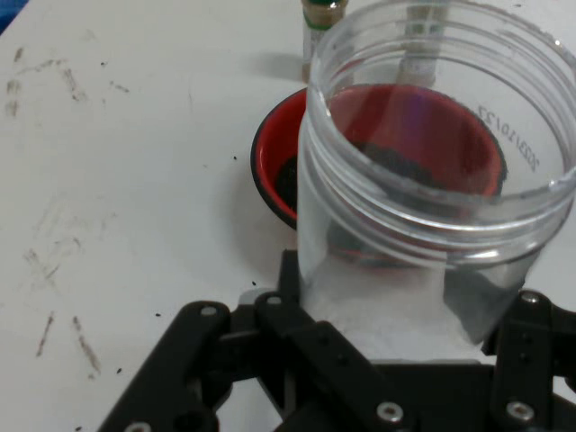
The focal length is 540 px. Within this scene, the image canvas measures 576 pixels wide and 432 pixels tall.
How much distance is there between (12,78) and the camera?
18.98 inches

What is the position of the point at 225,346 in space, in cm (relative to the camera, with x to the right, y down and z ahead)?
(-1.6, 3.3, 13.7)

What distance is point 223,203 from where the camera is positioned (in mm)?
389

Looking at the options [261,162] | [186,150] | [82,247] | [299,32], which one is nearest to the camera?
[261,162]

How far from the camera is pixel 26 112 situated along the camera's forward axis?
45.4cm

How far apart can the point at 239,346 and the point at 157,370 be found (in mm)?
29

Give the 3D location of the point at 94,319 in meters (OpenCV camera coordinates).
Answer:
(-0.117, 0.064, 0.332)

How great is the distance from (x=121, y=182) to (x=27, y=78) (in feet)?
0.534

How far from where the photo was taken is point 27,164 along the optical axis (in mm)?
416

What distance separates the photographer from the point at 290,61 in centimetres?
49.4

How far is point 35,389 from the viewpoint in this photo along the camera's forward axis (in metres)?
0.306

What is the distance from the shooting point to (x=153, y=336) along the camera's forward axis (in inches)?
12.79

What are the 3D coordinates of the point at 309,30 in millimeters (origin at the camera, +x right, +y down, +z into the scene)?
(16, -147, 433)

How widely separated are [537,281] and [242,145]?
0.756 feet

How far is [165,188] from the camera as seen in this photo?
39.9 cm

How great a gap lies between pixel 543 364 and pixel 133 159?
0.357 m

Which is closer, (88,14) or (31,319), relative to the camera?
(31,319)

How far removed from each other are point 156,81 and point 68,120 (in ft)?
0.264

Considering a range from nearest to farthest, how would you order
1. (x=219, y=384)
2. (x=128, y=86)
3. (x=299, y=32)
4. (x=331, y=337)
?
1. (x=331, y=337)
2. (x=219, y=384)
3. (x=128, y=86)
4. (x=299, y=32)

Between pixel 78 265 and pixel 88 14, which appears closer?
pixel 78 265

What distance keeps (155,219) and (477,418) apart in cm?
30.9

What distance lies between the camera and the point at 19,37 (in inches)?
20.59

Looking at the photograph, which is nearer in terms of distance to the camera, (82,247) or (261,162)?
(261,162)
